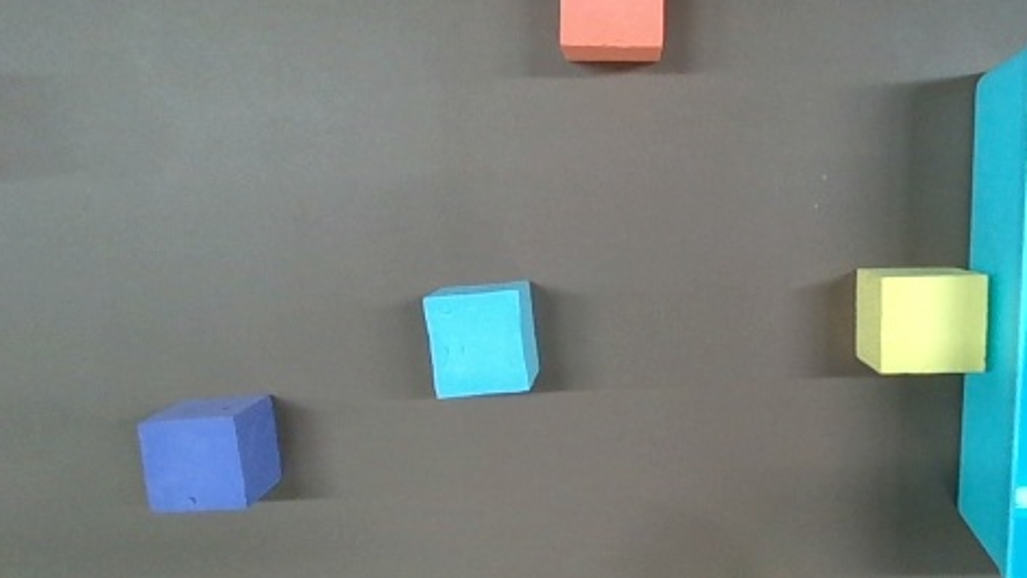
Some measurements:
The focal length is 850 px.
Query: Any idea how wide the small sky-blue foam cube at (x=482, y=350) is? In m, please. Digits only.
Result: 0.065
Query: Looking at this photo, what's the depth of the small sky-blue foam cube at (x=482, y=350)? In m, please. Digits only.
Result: 0.510
